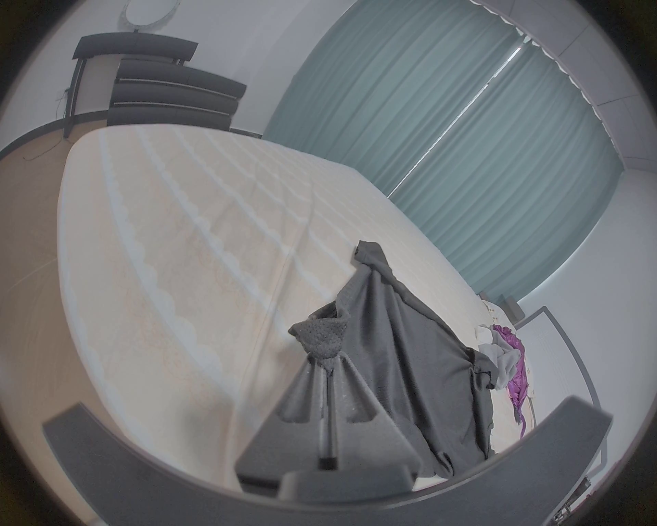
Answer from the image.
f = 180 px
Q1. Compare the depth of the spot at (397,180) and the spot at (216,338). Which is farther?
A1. The spot at (397,180)

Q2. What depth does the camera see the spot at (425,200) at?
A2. 1.4 m

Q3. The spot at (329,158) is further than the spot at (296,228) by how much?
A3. 1.3 m

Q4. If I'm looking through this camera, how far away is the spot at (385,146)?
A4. 1.3 m

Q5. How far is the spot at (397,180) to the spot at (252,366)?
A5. 1.7 m

